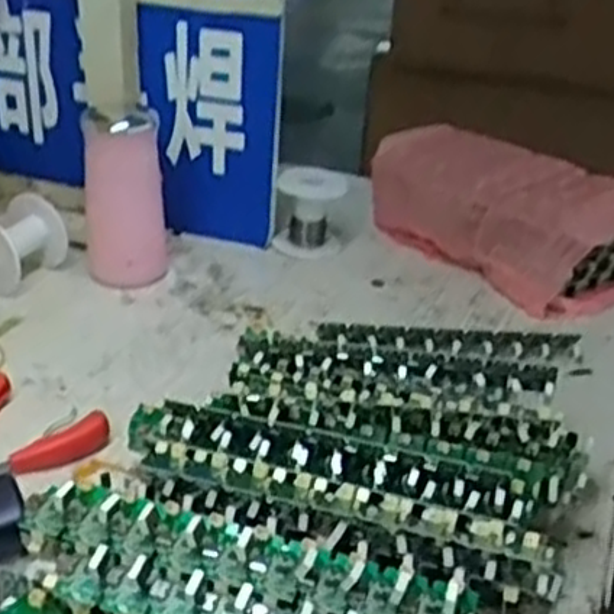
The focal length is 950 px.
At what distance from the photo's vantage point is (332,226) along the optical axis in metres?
0.853

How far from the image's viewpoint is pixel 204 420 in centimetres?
52.5

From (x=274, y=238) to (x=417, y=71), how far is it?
0.825 metres

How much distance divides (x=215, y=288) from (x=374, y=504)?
35.6 cm

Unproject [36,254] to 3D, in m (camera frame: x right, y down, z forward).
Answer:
(-0.220, -0.043, 0.778)

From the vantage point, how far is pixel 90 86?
786 mm

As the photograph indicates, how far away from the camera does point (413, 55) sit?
1.534m

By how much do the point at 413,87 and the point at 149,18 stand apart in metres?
0.864

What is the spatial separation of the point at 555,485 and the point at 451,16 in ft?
3.528

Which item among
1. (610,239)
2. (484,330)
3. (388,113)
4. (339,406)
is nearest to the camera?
(339,406)

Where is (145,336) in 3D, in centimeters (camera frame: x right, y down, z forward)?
(-12.0, 2.2, 70.8)

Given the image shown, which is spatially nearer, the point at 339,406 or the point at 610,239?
the point at 339,406

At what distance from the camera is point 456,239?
2.611 ft

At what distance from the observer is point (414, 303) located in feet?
2.481

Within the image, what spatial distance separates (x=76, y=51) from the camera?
79.8 cm

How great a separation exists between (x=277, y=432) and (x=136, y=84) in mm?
390

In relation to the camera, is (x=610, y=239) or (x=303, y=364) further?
(x=610, y=239)

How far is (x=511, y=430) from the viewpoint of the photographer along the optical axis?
52.4cm

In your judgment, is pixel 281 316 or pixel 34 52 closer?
pixel 281 316

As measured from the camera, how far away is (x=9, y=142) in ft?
2.882

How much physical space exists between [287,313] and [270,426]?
0.231 metres

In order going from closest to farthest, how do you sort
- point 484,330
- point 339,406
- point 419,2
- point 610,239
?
point 339,406 → point 484,330 → point 610,239 → point 419,2

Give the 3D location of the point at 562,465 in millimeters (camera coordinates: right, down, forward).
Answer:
(141, 88, 525)
